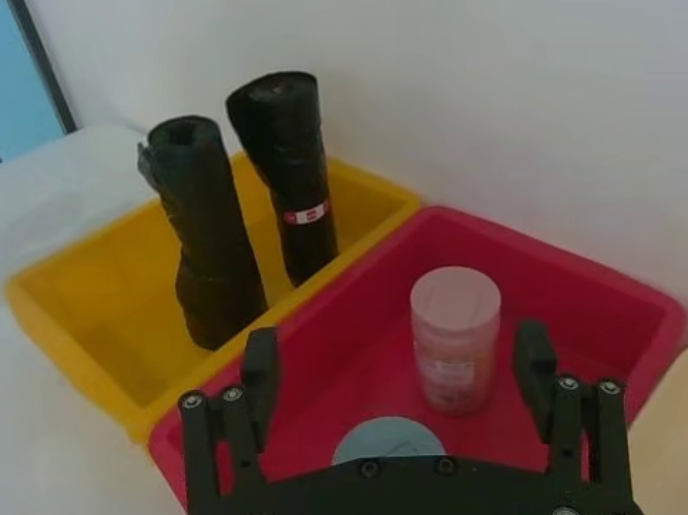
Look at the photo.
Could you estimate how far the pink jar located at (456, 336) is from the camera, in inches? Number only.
11.6
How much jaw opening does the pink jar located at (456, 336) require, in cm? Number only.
4.5
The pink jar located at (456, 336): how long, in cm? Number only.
8.8
